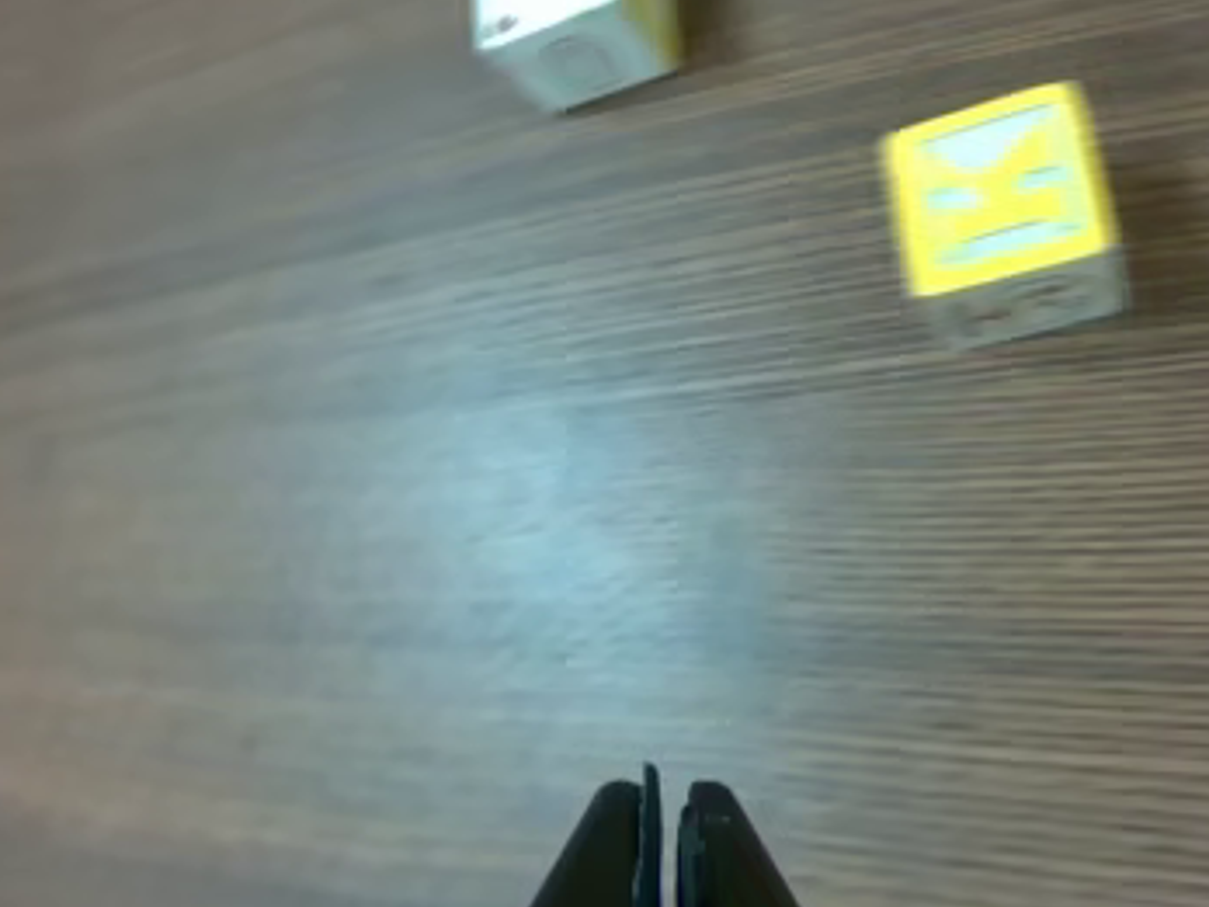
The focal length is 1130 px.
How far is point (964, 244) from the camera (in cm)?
17.7
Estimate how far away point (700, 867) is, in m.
0.07
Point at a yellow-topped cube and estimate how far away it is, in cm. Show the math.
Position in the image: (1005, 220)
Opposite edges: (980, 107), (1028, 331)
Size in the image = sqrt((1028 - 980)^2 + (331 - 107)^2) = 229 px
True size: about 3.8 cm
Distance from the camera = focal length * true size / size in the image = 1130 * 3.8 / 229 = 18.8 cm
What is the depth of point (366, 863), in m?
0.23
